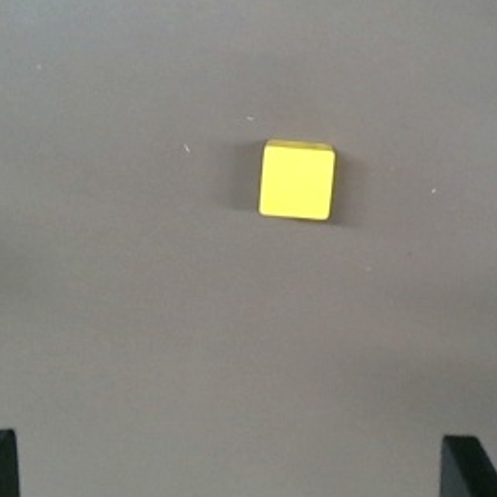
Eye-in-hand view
**Question:** Is the small yellow block small enough across to fit a 4 centimeters opening? Yes or no?
**Answer:** No.

